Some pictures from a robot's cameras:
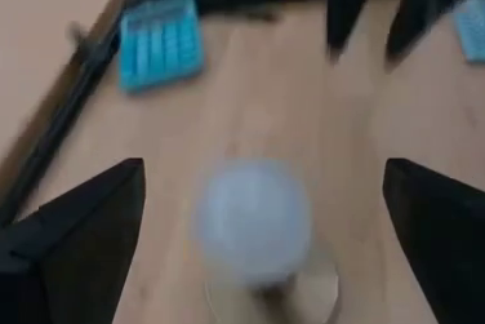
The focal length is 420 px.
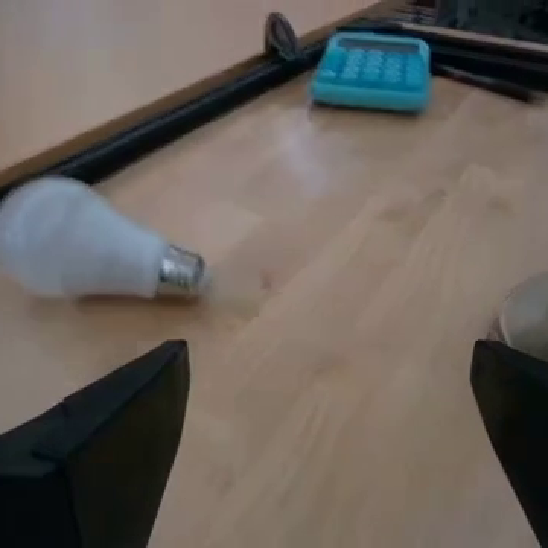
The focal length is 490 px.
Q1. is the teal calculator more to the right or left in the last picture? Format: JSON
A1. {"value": "right"}

